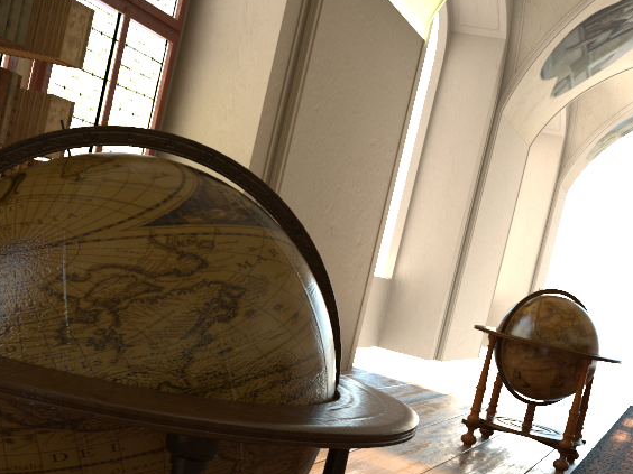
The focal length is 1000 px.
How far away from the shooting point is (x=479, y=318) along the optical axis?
1839 cm

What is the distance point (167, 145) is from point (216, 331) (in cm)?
52

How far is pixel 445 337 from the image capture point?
638 inches

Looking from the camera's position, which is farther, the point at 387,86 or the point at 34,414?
the point at 387,86

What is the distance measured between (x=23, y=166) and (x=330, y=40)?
3877mm

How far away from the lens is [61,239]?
1.76 m

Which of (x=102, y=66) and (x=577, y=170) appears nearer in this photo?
(x=102, y=66)

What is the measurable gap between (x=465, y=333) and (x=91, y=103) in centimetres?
1090

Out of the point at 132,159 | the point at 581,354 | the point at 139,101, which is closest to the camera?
the point at 132,159

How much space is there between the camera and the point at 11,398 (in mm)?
1483

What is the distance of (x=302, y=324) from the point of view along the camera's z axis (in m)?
1.91

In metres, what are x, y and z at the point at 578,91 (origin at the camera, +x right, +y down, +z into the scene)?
(5.00, -2.77, 19.07)

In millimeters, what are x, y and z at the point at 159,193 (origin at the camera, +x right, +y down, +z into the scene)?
(-288, -79, 1874)

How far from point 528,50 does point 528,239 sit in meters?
8.09

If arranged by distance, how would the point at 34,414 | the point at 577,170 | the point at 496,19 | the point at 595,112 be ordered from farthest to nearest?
the point at 577,170, the point at 595,112, the point at 496,19, the point at 34,414

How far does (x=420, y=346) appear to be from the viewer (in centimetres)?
1591

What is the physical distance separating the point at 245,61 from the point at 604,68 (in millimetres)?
11849

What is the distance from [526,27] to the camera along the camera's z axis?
15.9 m

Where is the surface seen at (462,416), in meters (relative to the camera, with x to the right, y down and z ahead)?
(1.48, 1.82, 9.91)

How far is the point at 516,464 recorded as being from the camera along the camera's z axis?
25.3ft

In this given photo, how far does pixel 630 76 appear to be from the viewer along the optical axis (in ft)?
71.6

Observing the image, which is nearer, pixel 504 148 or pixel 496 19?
pixel 496 19

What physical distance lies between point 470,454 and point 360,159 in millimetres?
4024
